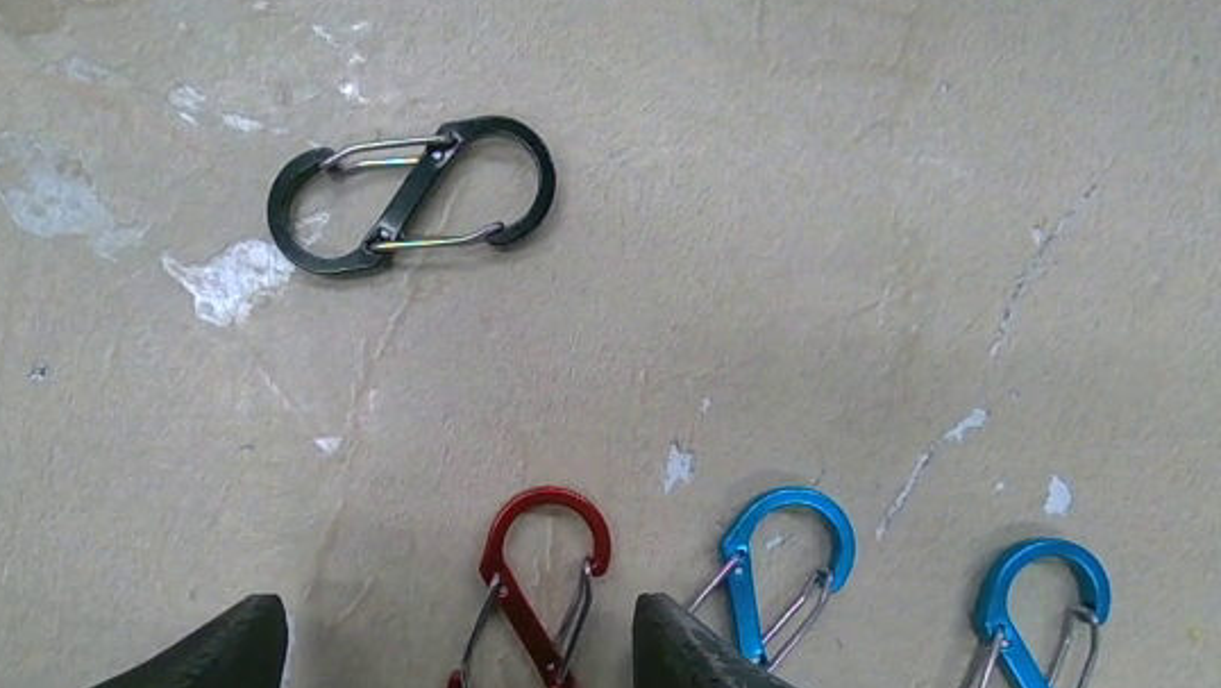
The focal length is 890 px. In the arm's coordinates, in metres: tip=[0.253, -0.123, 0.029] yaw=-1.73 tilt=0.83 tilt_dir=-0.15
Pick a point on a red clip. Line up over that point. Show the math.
Red clip: pixel (548, 652)
Spot straight below the gripper: (461, 600)
Offset right in the image ≈ 0.016 m
Offset up in the image ≈ -0.010 m
Image right, in the arm's axes = (cos(yaw), sin(yaw)) = (cos(-1.73), sin(-1.73)) = (-0.159, -0.987)
Image up, in the arm's axes = (-sin(yaw), cos(yaw)) = (0.987, -0.159)
Move = offset right × image right + offset up × image up = 0.016 × (-0.159, -0.987) + (-0.010) × (0.987, -0.159) = (-0.012, -0.014) m
New position = tip + move = (0.253, -0.123) + (-0.012, -0.014) = (0.241, -0.137) m
Length of the move = √((-0.012)² + (-0.014)²) = 0.018 m
Lined up before the move (within 0.02 m)? 0.018 < 0.02, so yes
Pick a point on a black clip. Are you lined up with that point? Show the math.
Black clip: pixel (452, 139)
Spot straight below the gripper: (461, 600)
Offset right in the image ≈ -0.001 m
Offset up in the image ≈ 0.081 m
Image right, in the arm's axes = (cos(yaw), sin(yaw)) = (cos(-1.73), sin(-1.73)) = (-0.159, -0.987)
Image up, in the arm's axes = (-sin(yaw), cos(yaw)) = (0.987, -0.159)
Move = offset right × image right + offset up × image up = -0.001 × (-0.159, -0.987) + 0.081 × (0.987, -0.159) = (0.080, -0.012) m
New position = tip + move = (0.253, -0.123) + (0.080, -0.012) = (0.333, -0.135) m
Length of the move = √(0.080² + (-0.012)²) = 0.081 m
Lined up (within 0.02 m)? 0.081 ≥ 0.02, so no
